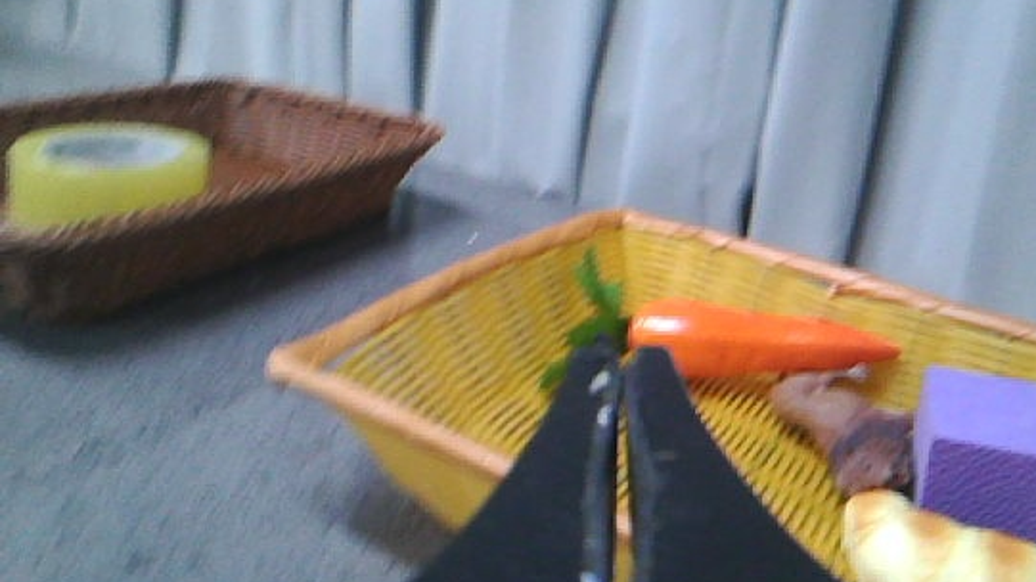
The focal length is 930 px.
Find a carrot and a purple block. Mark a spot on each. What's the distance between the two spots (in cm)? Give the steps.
Carrot: at (757, 339), depth ≈ 49.1 cm
Purple block: at (996, 450), depth ≈ 37.4 cm
Difference in the image plane ≈ 8.0 cm
Depth difference = 49.1 - 37.4 = 11.7 cm
Distance = sqrt(difference in the image plane^2 + depth difference^2) = sqrt(8.0^2 + 11.7^2) = 14.2 cm
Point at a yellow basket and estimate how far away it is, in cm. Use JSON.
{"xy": [462, 353], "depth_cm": 45.1}
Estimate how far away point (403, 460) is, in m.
0.352
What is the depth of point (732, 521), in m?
0.075
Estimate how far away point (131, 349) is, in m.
0.487
